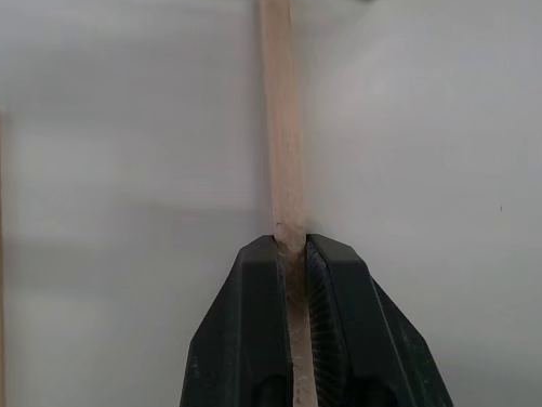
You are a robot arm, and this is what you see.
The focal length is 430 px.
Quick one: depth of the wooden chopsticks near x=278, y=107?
It's roughly 10.2 centimeters from the lens.
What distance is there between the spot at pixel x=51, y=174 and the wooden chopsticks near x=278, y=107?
About 5.8 centimeters.
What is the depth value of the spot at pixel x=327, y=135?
Roughly 10.3 centimeters.
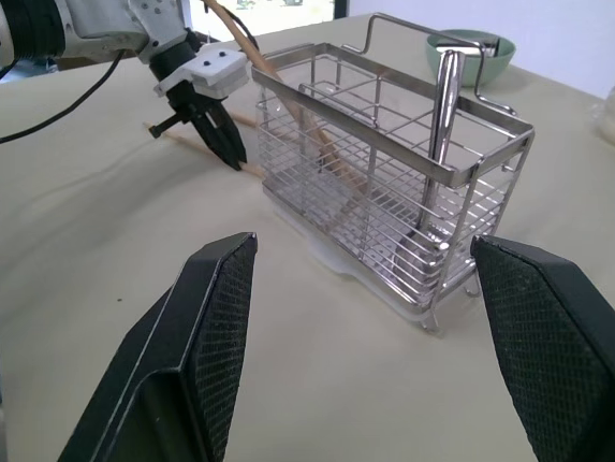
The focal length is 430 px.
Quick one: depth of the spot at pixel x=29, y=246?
It's roughly 37.8 centimeters from the lens.
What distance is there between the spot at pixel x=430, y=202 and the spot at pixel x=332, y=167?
About 9.6 centimeters.
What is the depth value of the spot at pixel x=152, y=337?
Roughly 6.3 centimeters.
